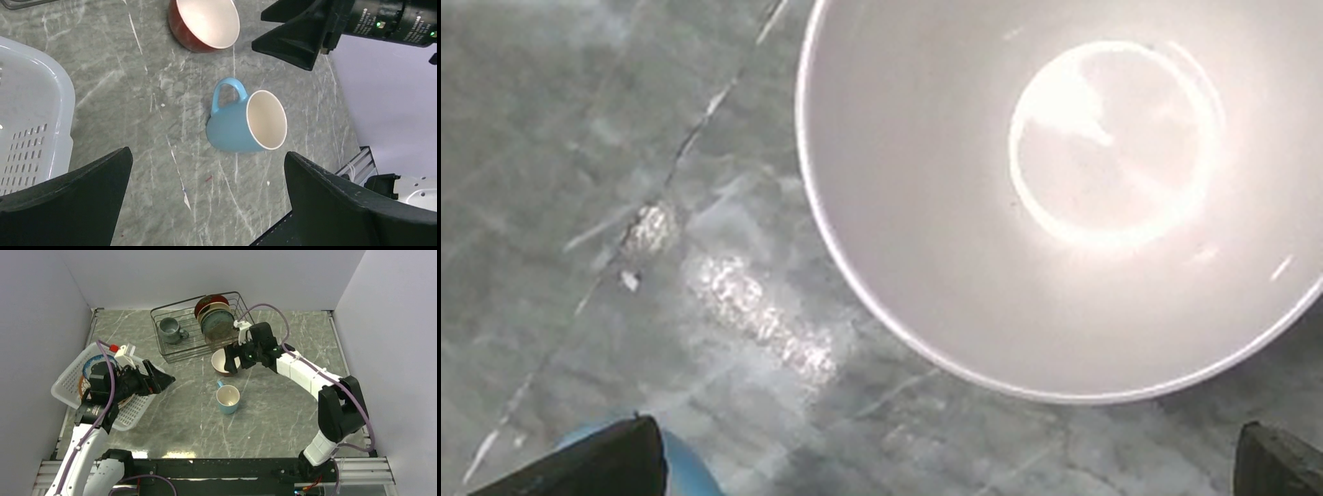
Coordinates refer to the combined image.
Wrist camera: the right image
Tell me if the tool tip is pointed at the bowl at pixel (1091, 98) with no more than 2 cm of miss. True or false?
false
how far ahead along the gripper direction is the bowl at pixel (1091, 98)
11.6 cm
